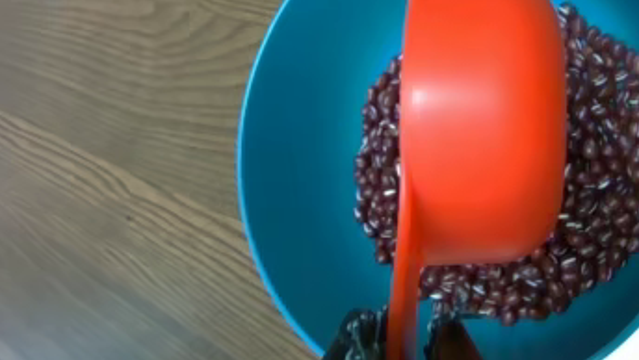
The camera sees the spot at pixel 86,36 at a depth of 20.1 inches.
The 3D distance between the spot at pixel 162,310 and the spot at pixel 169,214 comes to 2.4 inches.
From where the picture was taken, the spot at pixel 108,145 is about 18.6 inches away.
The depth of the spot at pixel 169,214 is 16.5 inches.
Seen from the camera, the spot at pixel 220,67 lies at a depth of 16.0 inches.
